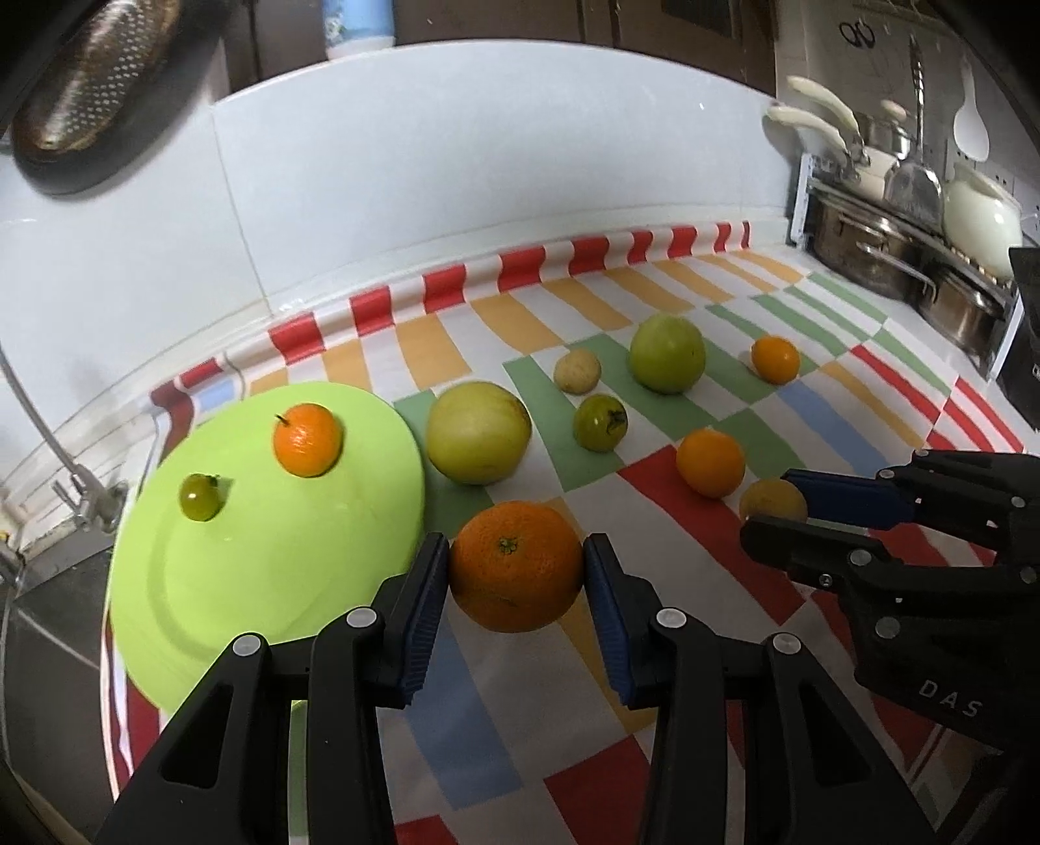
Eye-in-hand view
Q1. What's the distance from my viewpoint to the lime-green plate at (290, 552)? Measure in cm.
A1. 17.3 centimeters

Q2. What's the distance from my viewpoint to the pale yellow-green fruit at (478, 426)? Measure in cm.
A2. 17.5 centimeters

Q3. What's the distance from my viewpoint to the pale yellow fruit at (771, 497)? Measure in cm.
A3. 12.4 centimeters

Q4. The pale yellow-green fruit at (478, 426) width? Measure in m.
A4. 0.047 meters

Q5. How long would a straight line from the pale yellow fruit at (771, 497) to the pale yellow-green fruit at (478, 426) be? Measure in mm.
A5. 124 millimeters

